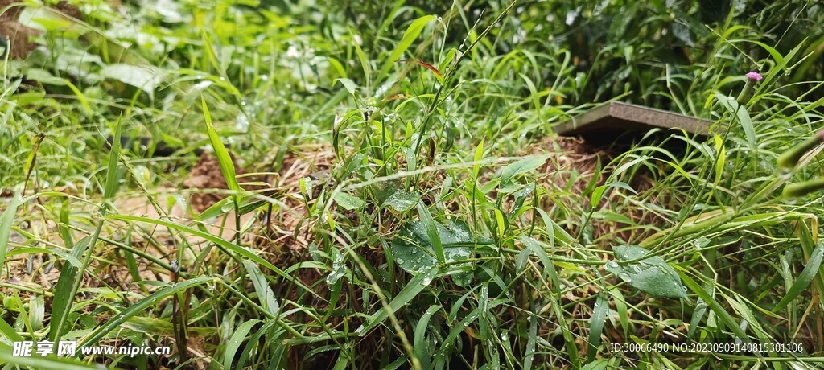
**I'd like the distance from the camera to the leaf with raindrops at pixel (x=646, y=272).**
~22.1 inches

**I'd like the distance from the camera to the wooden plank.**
~34.1 inches

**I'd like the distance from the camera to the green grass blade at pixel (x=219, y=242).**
~21.9 inches

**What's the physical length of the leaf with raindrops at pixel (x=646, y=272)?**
~3.1 inches

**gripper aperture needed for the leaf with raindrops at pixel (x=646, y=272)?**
~1.4 inches

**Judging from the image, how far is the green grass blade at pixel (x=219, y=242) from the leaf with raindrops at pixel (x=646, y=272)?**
~15.5 inches

